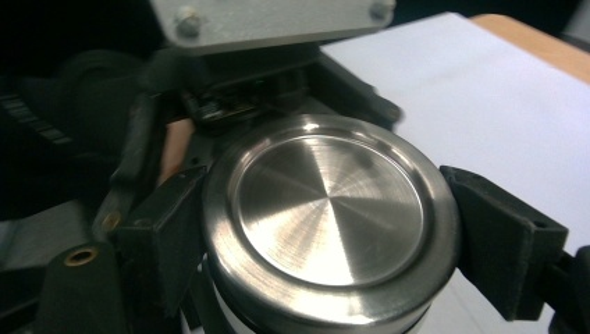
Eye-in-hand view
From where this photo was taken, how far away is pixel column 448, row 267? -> 6.9 cm
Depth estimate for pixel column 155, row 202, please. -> 7.2 cm
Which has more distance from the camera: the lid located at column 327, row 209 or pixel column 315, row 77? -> Pixel column 315, row 77
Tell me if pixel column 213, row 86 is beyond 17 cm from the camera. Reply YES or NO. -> NO
